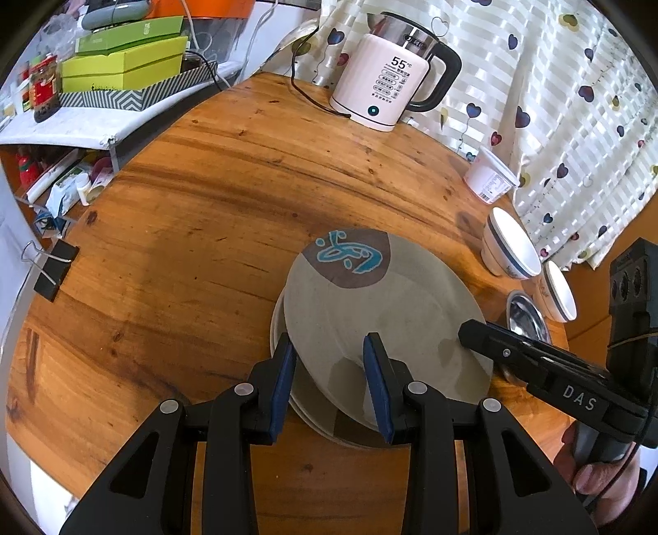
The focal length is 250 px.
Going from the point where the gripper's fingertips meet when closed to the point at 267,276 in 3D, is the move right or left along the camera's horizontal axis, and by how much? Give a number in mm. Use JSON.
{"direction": "left", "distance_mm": 43}

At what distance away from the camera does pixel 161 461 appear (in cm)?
4.1

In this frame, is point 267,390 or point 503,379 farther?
point 503,379

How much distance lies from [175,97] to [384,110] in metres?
0.376

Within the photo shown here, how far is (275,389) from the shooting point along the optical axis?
79 millimetres

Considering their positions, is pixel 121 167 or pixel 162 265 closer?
pixel 162 265

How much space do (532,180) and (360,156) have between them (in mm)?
682

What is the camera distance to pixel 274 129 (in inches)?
11.55

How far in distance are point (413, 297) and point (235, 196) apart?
172 mm

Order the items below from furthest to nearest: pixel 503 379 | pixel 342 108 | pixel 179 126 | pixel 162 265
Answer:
pixel 342 108, pixel 179 126, pixel 503 379, pixel 162 265

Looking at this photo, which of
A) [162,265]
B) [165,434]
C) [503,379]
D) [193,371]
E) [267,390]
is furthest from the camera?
[503,379]

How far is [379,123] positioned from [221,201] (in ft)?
1.189

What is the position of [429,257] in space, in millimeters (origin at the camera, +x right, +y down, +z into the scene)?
(82, -15, 190)

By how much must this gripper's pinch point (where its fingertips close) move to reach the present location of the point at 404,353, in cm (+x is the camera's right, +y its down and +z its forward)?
(4.7, 1.1, 1.1)

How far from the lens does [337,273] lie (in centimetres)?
15.2

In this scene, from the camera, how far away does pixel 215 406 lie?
66 mm

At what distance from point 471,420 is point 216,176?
25.8cm

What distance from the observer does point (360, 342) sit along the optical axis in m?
0.133

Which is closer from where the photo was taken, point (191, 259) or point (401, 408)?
point (401, 408)

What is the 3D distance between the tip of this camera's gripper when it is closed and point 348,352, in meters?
0.013

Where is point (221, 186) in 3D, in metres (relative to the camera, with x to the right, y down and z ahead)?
(-0.098, -0.084, 0.210)

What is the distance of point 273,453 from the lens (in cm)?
12.0

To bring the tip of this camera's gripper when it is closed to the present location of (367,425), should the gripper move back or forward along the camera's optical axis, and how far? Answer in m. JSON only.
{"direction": "back", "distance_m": 0.028}

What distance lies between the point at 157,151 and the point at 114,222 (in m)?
0.106

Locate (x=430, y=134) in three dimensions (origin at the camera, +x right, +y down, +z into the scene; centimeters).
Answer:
(27.7, -37.9, 56.1)

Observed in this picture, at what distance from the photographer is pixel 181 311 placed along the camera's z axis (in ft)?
0.475

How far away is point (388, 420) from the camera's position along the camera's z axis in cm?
6.6
